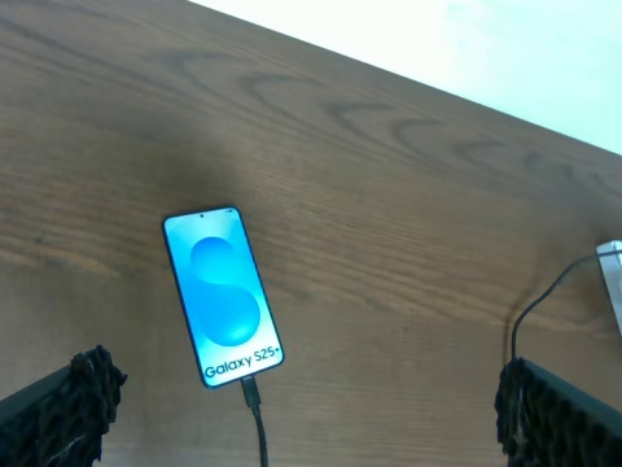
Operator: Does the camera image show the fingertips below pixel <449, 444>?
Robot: No.
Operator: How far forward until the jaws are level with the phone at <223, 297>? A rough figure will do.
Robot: Roughly 24 cm.
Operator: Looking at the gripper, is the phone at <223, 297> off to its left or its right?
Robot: Left, no doubt.
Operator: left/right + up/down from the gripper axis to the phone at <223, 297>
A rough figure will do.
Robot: Go 7 cm to the left and 14 cm down.
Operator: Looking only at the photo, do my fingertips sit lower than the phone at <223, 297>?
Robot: Yes.
